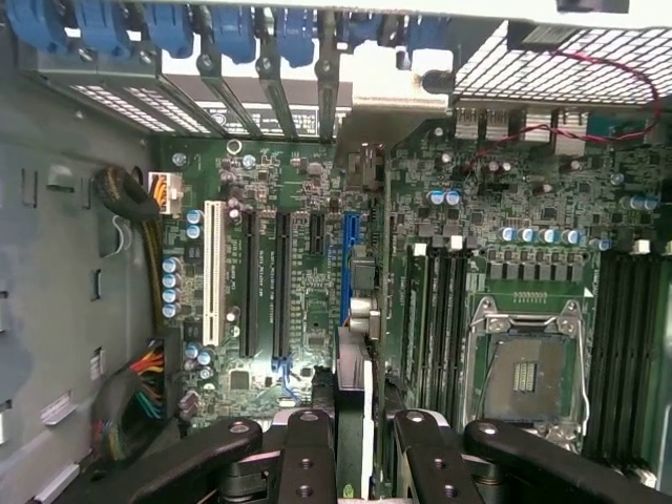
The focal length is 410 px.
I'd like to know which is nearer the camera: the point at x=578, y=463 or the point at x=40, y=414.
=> point at x=578, y=463
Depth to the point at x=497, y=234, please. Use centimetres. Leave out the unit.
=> 25.6
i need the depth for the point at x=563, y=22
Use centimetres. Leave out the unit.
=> 10.3
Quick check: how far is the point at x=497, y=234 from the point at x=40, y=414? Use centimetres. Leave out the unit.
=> 24.7
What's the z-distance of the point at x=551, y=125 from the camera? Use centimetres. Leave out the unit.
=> 22.5
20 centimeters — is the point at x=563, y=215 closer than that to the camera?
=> no
